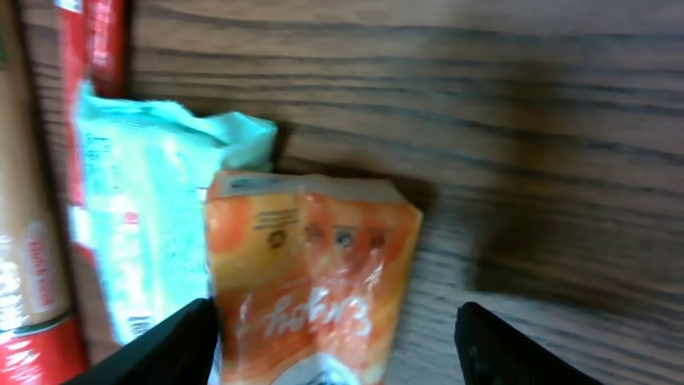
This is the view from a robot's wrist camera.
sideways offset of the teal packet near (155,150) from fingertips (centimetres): left 6
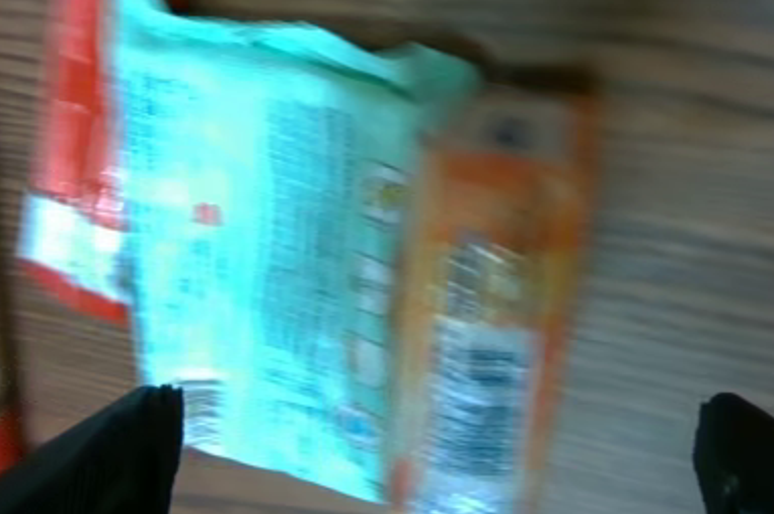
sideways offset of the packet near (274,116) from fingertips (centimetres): left 3
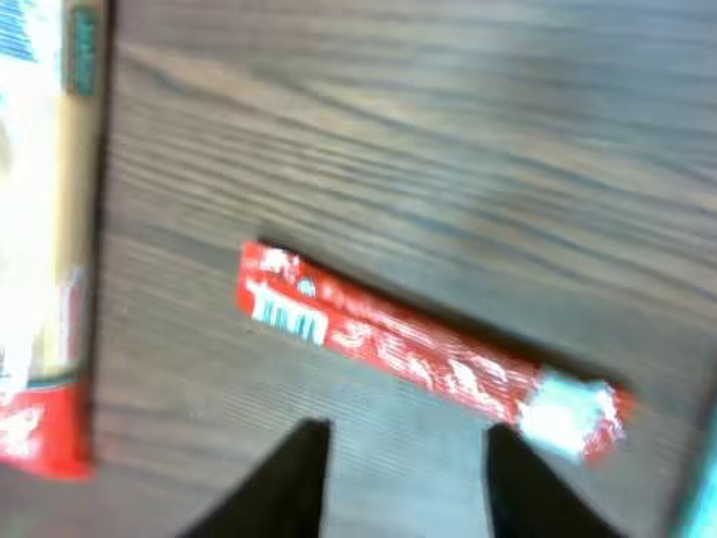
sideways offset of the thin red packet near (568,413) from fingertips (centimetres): right 6
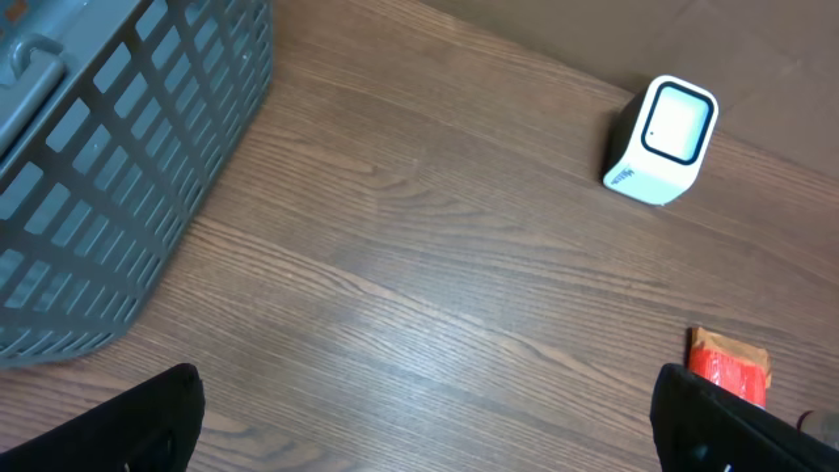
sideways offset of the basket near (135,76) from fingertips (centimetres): left 16
